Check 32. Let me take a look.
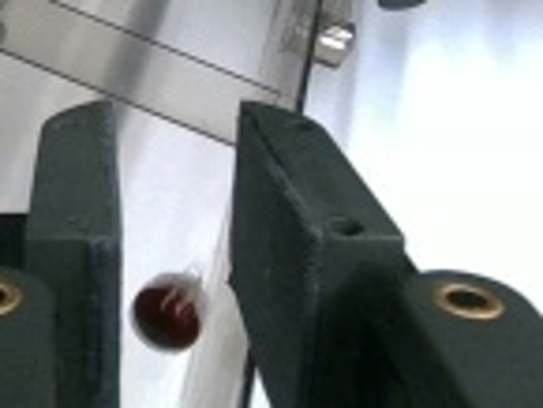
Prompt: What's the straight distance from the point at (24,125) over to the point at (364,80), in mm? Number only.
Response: 119

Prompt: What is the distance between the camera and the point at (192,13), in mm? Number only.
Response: 274

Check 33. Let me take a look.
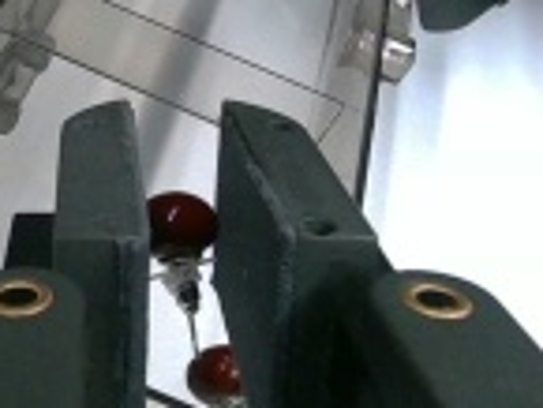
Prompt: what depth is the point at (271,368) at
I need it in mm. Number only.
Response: 82

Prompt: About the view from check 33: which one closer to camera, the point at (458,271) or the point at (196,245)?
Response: point at (196,245)

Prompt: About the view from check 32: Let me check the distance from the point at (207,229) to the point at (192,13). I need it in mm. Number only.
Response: 86

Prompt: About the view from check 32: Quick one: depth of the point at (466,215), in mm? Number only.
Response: 266

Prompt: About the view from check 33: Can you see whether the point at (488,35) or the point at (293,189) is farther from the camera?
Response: point at (488,35)

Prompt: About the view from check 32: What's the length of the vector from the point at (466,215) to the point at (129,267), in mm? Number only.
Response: 109

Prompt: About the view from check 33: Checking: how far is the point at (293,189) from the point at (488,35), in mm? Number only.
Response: 262

